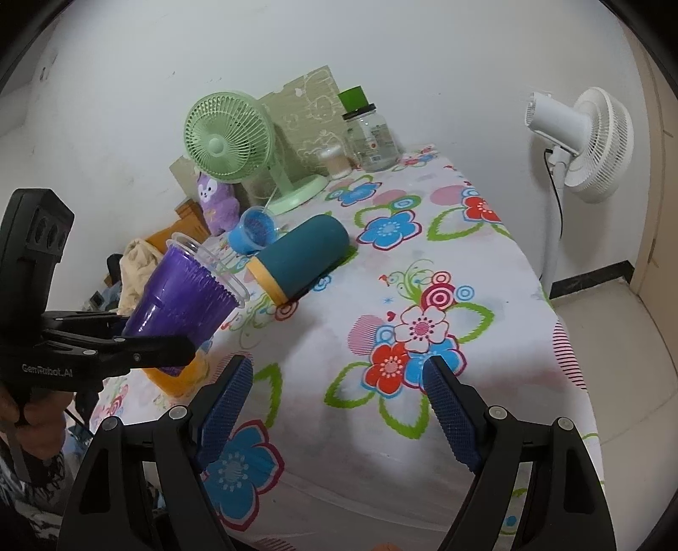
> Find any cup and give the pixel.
(x=182, y=301)
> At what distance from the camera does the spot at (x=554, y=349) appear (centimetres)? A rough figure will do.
12 cm
